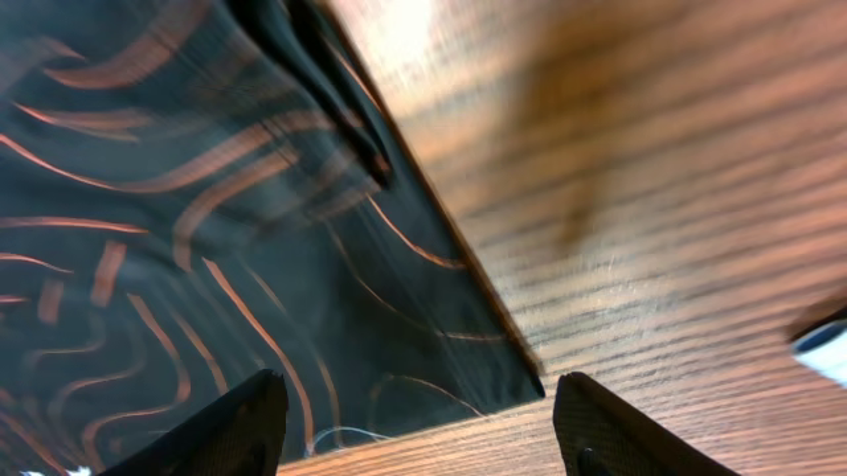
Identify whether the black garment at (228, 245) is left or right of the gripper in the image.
left

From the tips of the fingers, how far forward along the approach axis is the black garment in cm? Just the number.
4.3

